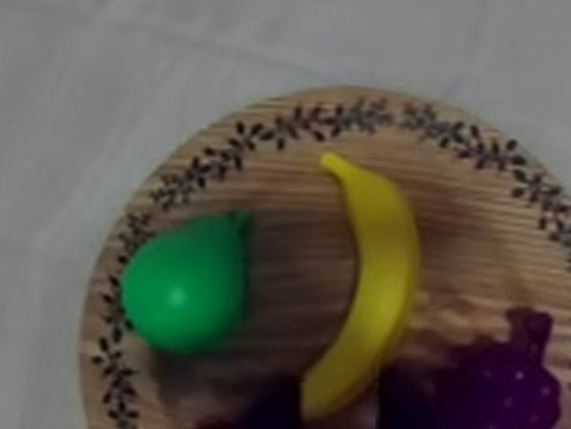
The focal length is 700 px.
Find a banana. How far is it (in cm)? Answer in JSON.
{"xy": [372, 282], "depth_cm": 35.6}
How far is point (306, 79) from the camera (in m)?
0.412
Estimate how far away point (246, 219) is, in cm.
39.5
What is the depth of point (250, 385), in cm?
38.3
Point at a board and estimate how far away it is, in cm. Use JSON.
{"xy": [498, 228], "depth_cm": 38.7}
